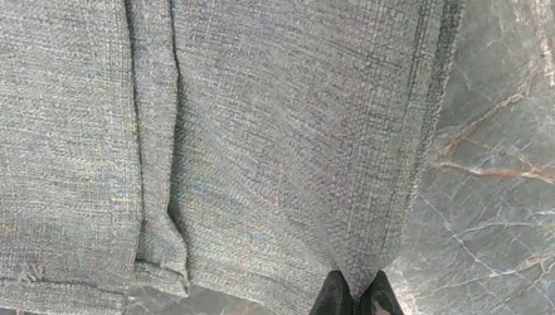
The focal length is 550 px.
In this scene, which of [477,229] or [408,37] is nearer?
[408,37]

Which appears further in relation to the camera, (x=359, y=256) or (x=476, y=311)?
(x=476, y=311)

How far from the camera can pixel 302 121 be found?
5.33 inches

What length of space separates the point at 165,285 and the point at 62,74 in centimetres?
8.5

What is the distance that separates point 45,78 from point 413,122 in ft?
0.392

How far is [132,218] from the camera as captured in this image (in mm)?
199

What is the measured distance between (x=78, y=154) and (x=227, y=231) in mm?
54

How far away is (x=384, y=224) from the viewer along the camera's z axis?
0.124 m

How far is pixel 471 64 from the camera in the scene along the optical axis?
0.530 ft

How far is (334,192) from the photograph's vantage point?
0.130m

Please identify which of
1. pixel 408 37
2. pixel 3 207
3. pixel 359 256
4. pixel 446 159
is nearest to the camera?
pixel 408 37

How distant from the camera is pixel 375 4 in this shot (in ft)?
0.342

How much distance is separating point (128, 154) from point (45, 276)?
6.3 cm

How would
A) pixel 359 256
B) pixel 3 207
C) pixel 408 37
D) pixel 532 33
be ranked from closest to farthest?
1. pixel 408 37
2. pixel 359 256
3. pixel 532 33
4. pixel 3 207

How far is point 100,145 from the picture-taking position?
0.188 m

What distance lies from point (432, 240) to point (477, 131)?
0.146 feet

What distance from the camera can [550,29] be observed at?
153 mm

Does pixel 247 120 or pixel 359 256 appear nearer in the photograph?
pixel 359 256

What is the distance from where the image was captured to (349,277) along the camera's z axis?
0.133 m

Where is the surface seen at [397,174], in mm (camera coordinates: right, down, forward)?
(26, 4, 118)

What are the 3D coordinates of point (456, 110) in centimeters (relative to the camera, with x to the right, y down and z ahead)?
(5.7, -1.5, 16.8)

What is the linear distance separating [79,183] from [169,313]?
6.5 centimetres

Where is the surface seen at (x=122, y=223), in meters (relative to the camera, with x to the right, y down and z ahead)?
(-0.053, 0.024, 0.200)
